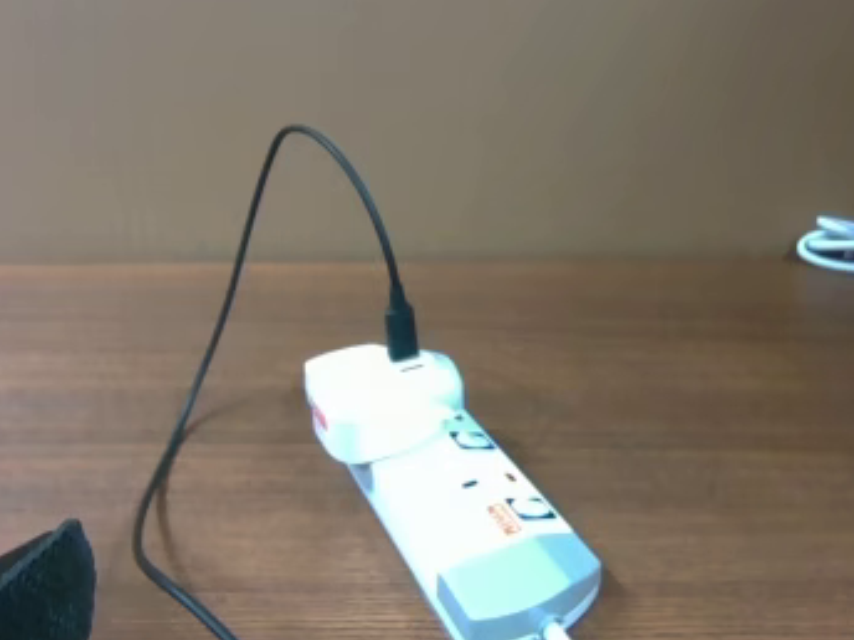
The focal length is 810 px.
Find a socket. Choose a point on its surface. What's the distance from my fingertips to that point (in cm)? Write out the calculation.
Where the fingertips would meet: at (479, 573), depth ≈ 9.5 cm
Socket: at (453, 499), depth ≈ 35.0 cm
Forward = object depth − fingertip depth = 35.0 − 9.5 = 25.5 cm
Right of the fingertips ≈ -1.2 cm
Down from the fingertips ≈ 6.2 cm
Straight-line distance = √(forward² + right² + down²) = √(25.5² + (-1.2)² + 6.2²) = 26.3 cm
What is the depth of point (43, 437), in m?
0.424
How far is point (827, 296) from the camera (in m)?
0.610
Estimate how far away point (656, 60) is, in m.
0.603
